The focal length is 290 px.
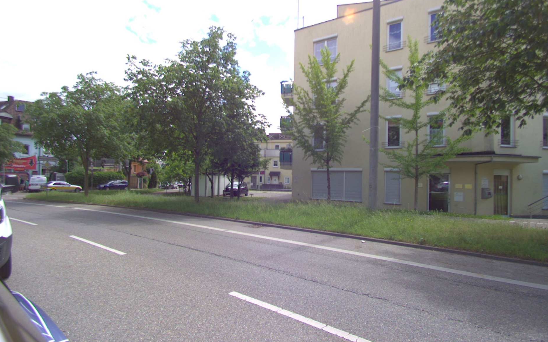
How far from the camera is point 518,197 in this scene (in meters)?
15.6

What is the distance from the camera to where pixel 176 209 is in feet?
44.2

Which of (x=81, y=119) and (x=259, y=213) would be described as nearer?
(x=259, y=213)

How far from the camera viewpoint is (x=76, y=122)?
19184 mm

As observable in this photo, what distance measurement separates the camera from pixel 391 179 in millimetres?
17565

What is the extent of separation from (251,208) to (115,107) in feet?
55.0

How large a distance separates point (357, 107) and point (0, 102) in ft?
175

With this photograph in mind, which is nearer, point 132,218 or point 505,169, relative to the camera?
point 132,218

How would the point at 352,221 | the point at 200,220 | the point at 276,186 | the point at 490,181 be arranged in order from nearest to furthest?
1. the point at 352,221
2. the point at 200,220
3. the point at 490,181
4. the point at 276,186

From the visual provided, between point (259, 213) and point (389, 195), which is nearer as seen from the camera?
point (259, 213)

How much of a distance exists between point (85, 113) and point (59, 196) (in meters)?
8.43

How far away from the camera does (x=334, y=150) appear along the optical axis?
15.7 m

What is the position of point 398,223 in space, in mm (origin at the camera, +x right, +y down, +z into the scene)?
(3620, 1494, 8546)

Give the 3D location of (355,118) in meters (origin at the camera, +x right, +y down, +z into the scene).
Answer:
(4.65, -2.91, 16.73)

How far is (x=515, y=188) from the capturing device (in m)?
15.6

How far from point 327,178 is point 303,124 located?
459 centimetres

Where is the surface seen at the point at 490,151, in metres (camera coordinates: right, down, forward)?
(10.19, -0.87, 13.87)

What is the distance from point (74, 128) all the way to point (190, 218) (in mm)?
14280

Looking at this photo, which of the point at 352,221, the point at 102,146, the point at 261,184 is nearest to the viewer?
the point at 352,221

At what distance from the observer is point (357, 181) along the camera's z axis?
18666 mm

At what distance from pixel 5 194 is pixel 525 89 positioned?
10892mm

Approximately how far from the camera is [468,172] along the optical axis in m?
15.5

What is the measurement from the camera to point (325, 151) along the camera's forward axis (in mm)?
16467
